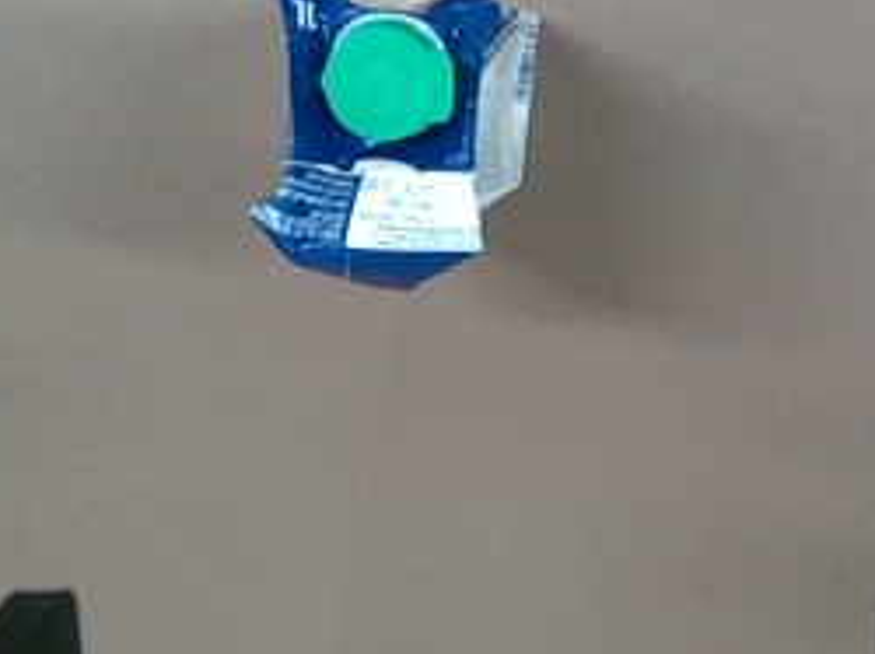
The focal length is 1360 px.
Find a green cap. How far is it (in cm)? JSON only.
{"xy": [390, 75], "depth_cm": 34.6}
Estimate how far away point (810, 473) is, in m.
0.56
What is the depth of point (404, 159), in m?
0.35
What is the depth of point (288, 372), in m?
0.56
